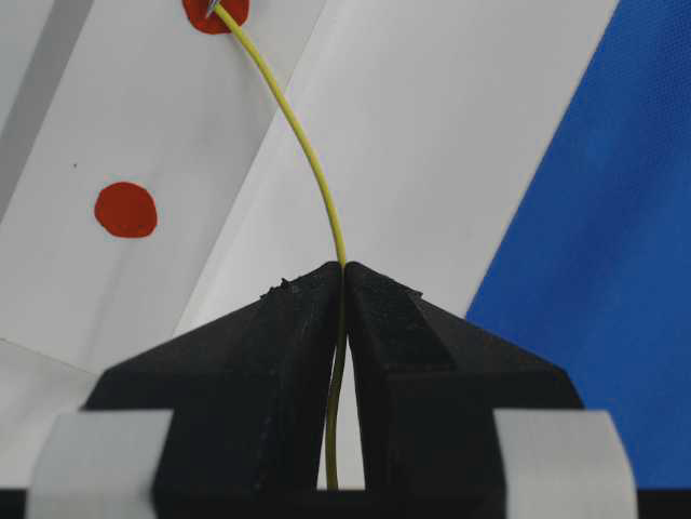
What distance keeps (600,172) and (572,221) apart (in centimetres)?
2.0

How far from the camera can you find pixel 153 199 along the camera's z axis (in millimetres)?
183

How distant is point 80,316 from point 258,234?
61mm

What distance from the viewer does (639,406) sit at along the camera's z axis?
0.857 feet

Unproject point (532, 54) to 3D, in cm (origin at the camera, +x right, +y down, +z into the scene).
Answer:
(6.6, -6.7, 22.8)

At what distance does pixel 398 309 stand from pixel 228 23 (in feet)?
0.302

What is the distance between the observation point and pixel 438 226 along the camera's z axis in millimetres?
234

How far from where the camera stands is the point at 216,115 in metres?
0.180

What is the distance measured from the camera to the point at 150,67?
0.173m

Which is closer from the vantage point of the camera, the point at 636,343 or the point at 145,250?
the point at 145,250

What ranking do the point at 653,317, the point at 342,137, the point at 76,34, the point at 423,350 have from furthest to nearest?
1. the point at 653,317
2. the point at 342,137
3. the point at 76,34
4. the point at 423,350

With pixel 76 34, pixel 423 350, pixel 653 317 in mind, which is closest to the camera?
pixel 423 350

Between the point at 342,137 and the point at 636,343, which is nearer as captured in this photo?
the point at 342,137

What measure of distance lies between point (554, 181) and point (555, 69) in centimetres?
3.8

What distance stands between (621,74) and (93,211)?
7.09 inches

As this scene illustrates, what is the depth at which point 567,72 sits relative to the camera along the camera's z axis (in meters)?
0.233

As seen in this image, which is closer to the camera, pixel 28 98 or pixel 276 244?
pixel 28 98

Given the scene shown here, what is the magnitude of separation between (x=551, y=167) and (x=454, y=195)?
0.037m

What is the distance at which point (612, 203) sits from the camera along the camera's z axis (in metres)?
0.246

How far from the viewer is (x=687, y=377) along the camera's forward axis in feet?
0.861

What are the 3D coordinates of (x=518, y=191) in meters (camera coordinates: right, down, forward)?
(0.064, -0.022, 0.238)

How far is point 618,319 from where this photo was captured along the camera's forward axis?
0.832 feet

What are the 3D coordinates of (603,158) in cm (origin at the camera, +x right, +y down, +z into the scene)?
(9.5, -3.4, 24.2)
